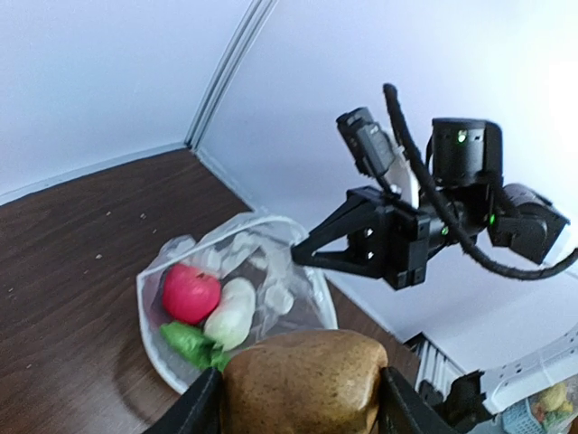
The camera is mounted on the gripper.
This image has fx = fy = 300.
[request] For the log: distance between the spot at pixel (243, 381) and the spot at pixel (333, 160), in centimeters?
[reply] roughly 53.3 centimeters
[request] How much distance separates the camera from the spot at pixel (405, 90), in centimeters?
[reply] roughly 47.5 centimeters
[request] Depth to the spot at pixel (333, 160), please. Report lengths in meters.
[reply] roughly 0.579 meters
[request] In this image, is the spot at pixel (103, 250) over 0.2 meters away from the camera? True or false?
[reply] true
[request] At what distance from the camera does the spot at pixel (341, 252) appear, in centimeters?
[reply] roughly 26.5 centimeters
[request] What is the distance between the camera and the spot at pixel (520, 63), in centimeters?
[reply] roughly 36.6 centimeters
